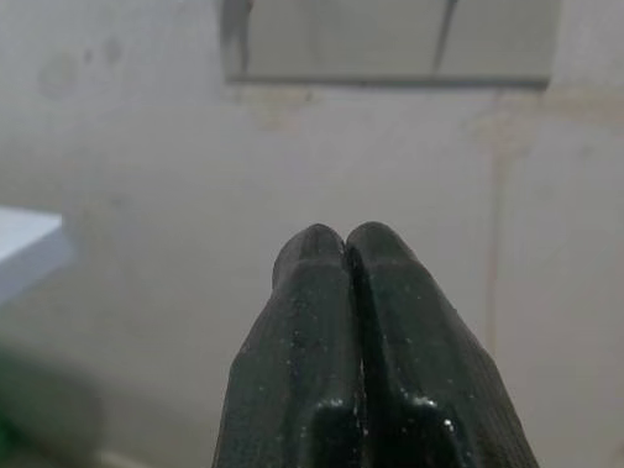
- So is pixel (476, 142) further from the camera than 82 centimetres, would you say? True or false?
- False.
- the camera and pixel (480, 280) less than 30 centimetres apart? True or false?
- False.
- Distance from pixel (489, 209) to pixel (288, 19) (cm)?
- 24.4 centimetres or so.
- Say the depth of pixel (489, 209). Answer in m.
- Its depth is about 0.447 metres.
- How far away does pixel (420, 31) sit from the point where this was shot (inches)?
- The camera is 15.7 inches from pixel (420, 31).
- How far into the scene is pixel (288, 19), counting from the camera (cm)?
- That's 43.8 centimetres.
